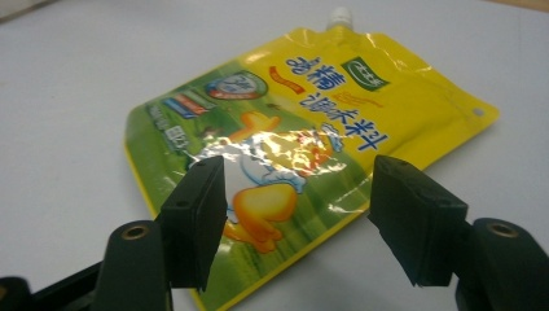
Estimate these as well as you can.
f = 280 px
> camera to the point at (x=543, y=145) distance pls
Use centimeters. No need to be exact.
roughly 17 cm
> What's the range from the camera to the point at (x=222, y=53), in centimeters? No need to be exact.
roughly 25 cm
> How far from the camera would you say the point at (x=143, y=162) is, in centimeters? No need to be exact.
roughly 15 cm
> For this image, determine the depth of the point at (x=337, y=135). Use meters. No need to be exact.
roughly 0.15 m
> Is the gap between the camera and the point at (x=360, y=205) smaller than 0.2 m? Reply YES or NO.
YES
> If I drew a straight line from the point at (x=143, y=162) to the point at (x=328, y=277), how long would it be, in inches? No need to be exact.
roughly 4 in
